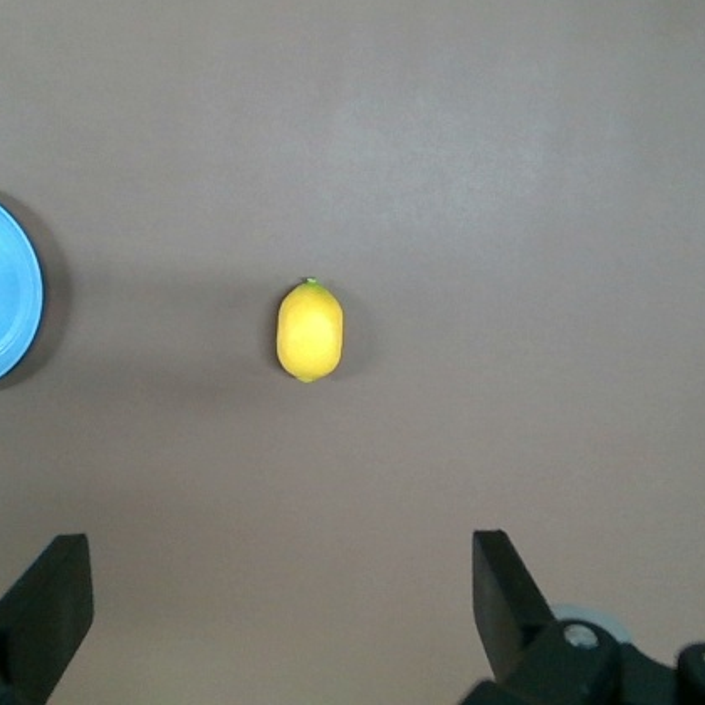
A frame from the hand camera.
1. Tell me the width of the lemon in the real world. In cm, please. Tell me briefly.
roughly 6.1 centimeters
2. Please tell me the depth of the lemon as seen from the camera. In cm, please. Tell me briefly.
Somewhere near 56.2 centimeters.
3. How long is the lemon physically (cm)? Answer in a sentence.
I'd put the lemon at 9.1 centimeters.
